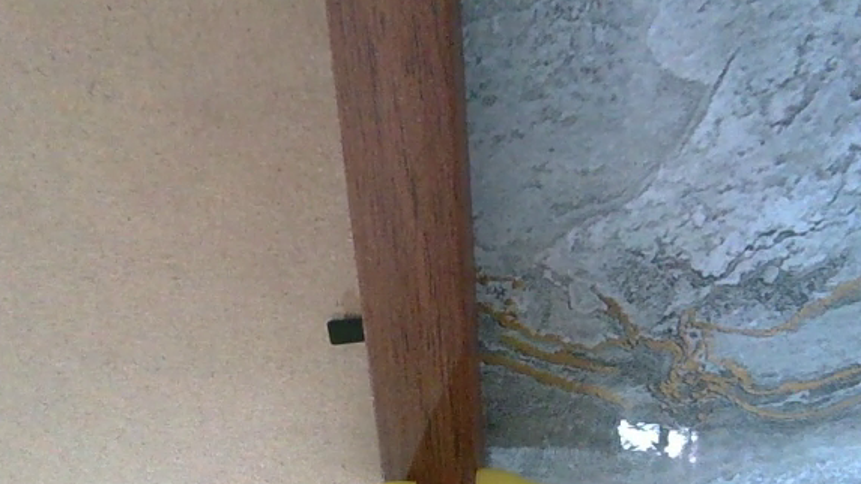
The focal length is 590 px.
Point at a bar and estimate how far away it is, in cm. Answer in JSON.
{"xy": [397, 146], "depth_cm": 7.8}
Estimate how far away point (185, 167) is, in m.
0.094
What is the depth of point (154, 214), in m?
0.098
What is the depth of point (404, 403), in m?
0.088
